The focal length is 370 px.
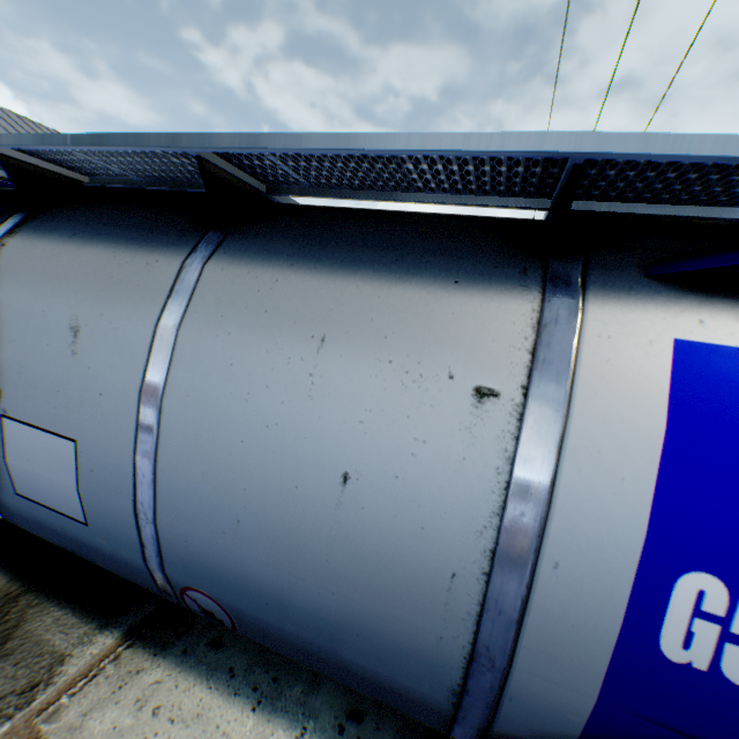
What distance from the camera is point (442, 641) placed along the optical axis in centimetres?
137

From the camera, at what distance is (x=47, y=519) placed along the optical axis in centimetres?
218

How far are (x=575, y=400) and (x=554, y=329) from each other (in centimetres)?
25

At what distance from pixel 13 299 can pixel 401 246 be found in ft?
7.05

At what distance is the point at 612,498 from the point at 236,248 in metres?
1.83

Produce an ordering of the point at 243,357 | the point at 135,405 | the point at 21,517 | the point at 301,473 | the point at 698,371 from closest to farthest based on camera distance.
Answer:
the point at 698,371, the point at 301,473, the point at 243,357, the point at 135,405, the point at 21,517

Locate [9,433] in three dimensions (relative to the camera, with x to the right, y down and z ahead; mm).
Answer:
(-2006, 357, 2061)

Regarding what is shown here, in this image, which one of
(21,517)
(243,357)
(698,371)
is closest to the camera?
(698,371)

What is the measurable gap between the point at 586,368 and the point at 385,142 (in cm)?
106

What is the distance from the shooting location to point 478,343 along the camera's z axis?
1.33 metres

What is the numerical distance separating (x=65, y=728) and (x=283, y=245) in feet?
8.92

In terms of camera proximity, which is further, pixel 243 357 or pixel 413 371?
pixel 243 357

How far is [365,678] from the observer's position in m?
1.65

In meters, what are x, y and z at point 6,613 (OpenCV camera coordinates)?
(-2.43, 1.64, 2.48)

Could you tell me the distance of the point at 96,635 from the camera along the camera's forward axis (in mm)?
2420

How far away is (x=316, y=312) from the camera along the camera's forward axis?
1.54 meters

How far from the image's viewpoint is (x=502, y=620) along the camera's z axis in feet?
4.18

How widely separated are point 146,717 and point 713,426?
2.97 m

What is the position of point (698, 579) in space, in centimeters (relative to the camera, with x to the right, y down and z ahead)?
(96, 61, 108)

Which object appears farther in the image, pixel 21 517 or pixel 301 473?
pixel 21 517

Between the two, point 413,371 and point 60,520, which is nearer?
point 413,371

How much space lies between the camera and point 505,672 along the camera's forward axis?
1309mm

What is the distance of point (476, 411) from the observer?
4.21ft
